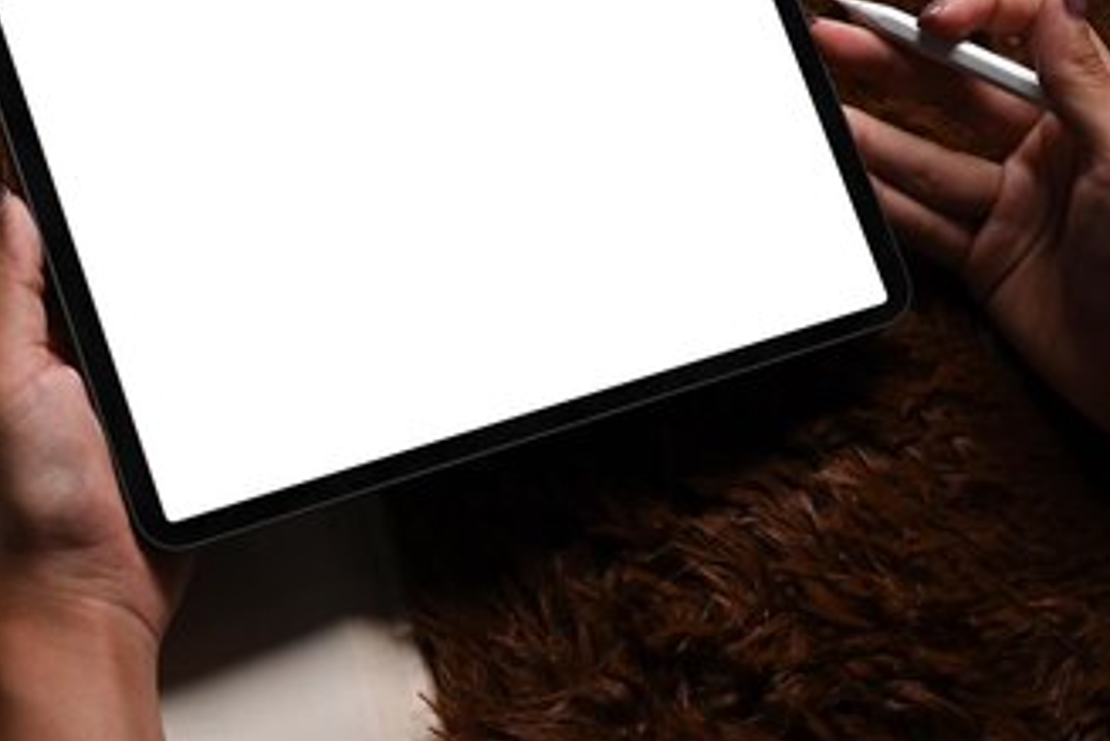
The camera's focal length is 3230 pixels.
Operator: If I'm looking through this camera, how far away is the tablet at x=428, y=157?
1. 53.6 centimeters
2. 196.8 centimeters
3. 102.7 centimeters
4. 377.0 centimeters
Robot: 3.
